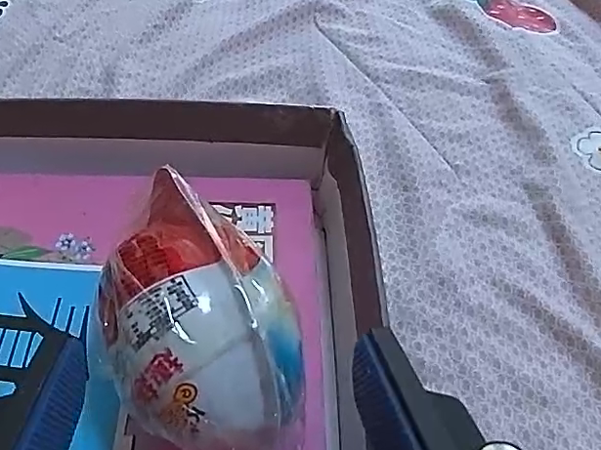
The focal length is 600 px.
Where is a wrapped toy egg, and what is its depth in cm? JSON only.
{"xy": [204, 337], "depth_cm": 12.8}
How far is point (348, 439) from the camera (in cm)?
14.9
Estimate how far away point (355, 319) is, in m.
0.170
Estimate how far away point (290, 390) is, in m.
0.131
